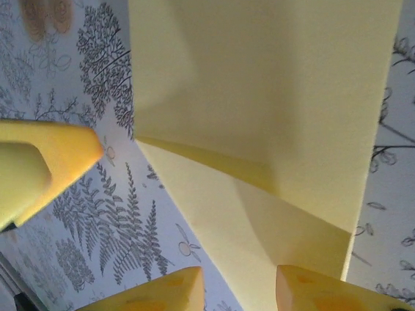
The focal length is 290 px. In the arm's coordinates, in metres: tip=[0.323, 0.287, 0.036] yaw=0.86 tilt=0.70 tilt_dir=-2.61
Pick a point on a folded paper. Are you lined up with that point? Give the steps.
Folded paper: pixel (265, 106)
Where the gripper would land if it went straight down: (272, 254)
Error right in the picture ≈ -0.002 m
Error up in the picture ≈ 0.055 m
Picture right, in the arm's axes = (cos(yaw), sin(yaw)) = (cos(0.86), sin(0.86)) = (0.652, 0.758)
Picture up, in the arm's axes = (-sin(yaw), cos(yaw)) = (-0.758, 0.652)
Move = error right × picture right + error up × picture up = -0.002 × (0.652, 0.758) + 0.055 × (-0.758, 0.652) = (-0.043, 0.034) m
New position = tip + move = (0.323, 0.287) + (-0.043, 0.034) = (0.280, 0.321) m
Length of the move = √((-0.043)² + 0.034²) = 0.055 m
Lined up (within 0.02 m)? 0.055 ≥ 0.02, so no
